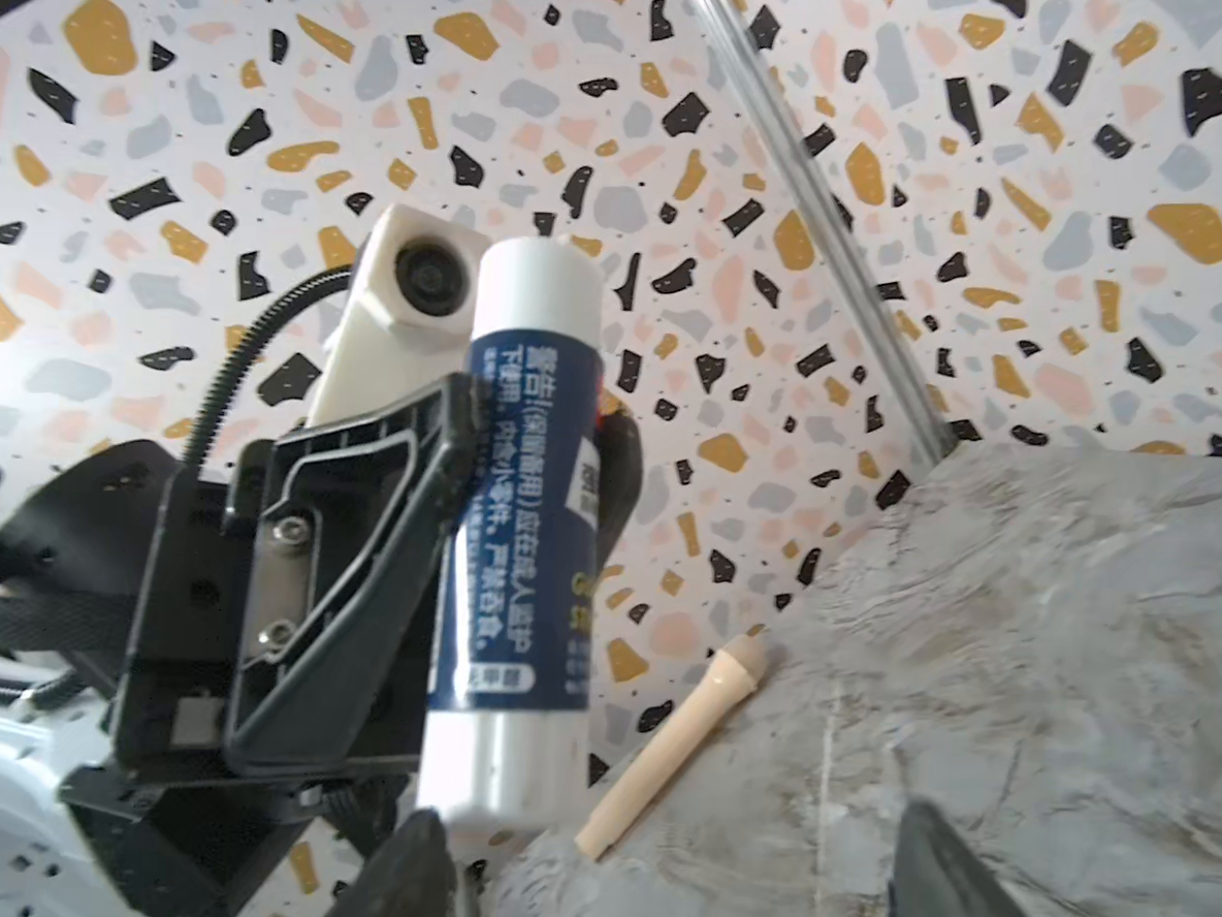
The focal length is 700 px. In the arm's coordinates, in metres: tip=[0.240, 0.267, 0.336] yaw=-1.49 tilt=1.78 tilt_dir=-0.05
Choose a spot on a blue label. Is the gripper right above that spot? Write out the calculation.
Blue label: at (511, 659)
Spot straight below the gripper: below the image
Offset right in the image: about -0.010 m
Offset up in the image: about 0.013 m
Image right, in the arm's axes = (cos(yaw), sin(yaw)) = (cos(-1.49), sin(-1.49)) = (0.081, -0.997)
Image up, in the arm's axes = (-sin(yaw), cos(yaw)) = (0.997, 0.081)
Move = offset right * image right + offset up * image up = -0.010 * (0.081, -0.997) + 0.013 * (0.997, 0.081) = (0.012, 0.011) m
New position = tip + move = (0.240, 0.267) + (0.012, 0.011) = (0.252, 0.278) m
Distance to move = sqrt(0.012^2 + 0.011^2) = 0.016 m
Lined up (within 0.02 m)? 0.016 < 0.02, so yes
